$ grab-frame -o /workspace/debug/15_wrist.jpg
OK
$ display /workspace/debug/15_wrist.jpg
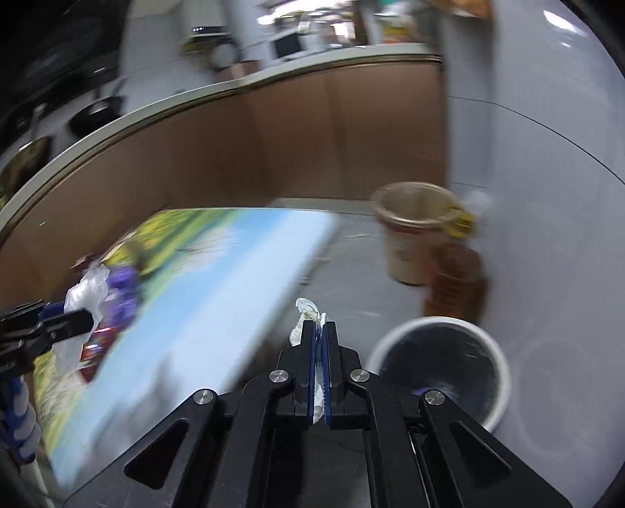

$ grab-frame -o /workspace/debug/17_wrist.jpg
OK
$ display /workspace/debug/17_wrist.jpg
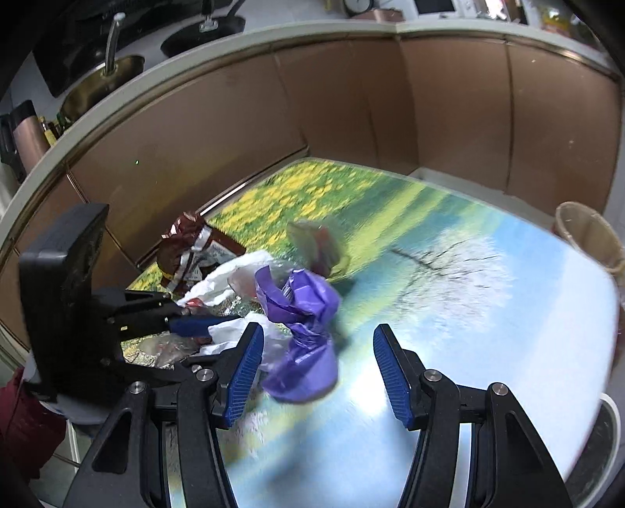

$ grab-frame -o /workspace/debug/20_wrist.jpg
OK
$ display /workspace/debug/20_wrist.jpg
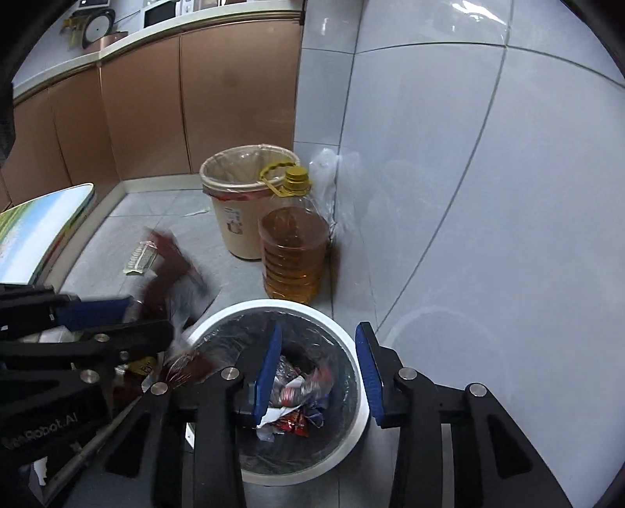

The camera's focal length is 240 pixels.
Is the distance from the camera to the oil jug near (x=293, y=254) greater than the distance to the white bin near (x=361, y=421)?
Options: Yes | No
Yes
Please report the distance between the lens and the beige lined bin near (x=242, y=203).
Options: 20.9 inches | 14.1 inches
20.9 inches
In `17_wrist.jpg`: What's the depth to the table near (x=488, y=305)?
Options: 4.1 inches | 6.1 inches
6.1 inches
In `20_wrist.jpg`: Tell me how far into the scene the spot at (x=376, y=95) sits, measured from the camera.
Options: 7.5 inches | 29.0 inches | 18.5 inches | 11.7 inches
11.7 inches
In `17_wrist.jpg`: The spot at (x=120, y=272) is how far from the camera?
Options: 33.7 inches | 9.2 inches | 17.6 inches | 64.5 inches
17.6 inches
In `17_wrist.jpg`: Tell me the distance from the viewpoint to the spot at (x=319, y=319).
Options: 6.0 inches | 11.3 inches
6.0 inches
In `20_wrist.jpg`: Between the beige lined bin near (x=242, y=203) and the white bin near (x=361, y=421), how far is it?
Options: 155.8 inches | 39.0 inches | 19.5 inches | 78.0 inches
19.5 inches
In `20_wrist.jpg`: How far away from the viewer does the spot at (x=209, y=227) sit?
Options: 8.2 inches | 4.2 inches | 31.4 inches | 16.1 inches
31.4 inches
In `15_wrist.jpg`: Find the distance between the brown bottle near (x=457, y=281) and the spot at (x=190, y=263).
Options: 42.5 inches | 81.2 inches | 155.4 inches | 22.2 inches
22.2 inches
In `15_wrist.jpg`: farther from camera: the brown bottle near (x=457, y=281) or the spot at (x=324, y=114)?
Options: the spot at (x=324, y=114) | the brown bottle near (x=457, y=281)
the spot at (x=324, y=114)
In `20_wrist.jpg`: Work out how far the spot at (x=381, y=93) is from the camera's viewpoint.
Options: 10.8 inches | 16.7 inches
10.8 inches
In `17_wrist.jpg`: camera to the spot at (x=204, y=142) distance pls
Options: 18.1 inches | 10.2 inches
18.1 inches
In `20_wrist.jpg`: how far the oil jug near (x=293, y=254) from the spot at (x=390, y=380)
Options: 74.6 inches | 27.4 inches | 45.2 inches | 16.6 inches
16.6 inches
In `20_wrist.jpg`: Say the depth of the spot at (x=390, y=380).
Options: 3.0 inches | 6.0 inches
3.0 inches
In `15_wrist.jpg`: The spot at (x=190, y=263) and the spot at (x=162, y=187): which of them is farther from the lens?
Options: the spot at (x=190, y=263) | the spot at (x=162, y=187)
the spot at (x=162, y=187)
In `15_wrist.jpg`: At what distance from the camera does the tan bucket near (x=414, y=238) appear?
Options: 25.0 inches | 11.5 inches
25.0 inches
